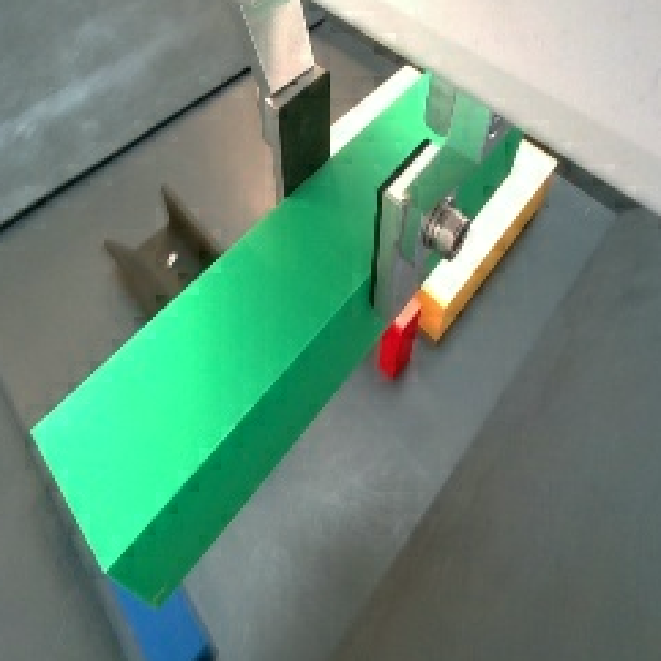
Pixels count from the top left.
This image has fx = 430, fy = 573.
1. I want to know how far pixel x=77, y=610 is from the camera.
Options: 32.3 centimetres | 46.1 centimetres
32.3 centimetres
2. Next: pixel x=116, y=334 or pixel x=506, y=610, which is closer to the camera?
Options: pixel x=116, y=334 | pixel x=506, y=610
pixel x=506, y=610
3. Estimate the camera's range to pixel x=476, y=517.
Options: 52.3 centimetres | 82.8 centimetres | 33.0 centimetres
33.0 centimetres
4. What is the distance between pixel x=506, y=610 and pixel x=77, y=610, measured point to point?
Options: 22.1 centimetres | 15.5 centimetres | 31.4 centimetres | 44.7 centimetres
31.4 centimetres
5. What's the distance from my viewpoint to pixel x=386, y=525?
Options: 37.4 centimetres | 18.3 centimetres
37.4 centimetres
